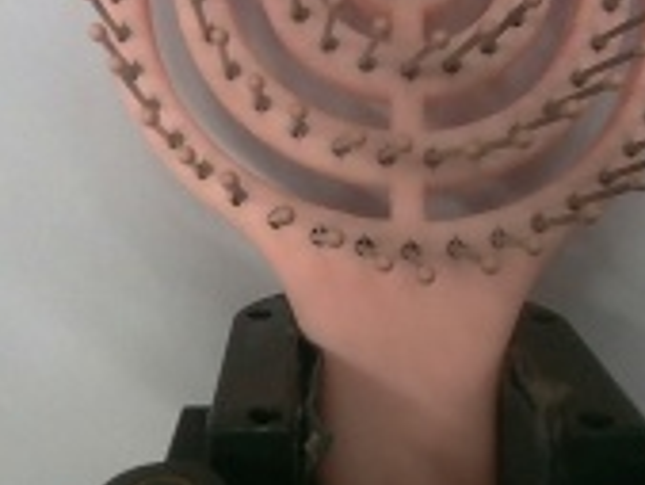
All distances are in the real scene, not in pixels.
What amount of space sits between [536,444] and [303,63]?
4.2 centimetres

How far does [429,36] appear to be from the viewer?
0.262 ft

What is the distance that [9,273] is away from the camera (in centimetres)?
11.9

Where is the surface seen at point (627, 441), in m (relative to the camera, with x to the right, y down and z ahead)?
(0.026, 0.017, 0.071)

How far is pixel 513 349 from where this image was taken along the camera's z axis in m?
0.09

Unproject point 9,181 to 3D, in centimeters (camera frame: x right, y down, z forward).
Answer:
(-4.5, -0.9, 11.9)

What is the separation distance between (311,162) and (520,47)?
0.073 ft

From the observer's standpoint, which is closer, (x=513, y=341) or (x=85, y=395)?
(x=513, y=341)

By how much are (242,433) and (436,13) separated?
1.68 inches

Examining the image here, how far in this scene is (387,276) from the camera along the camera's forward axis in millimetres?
81

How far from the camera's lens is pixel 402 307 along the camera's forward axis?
0.08 m

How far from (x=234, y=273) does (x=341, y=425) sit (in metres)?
0.04

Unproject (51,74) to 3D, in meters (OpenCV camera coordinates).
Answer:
(-0.038, -0.024, 0.119)

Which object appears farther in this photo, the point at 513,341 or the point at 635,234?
the point at 635,234

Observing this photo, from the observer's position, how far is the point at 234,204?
3.19 inches

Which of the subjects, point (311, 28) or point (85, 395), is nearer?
point (311, 28)

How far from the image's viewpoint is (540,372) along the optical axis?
3.17 inches

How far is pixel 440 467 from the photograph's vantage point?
8.3 centimetres

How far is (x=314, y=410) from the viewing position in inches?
3.14

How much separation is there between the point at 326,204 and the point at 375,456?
0.03 meters
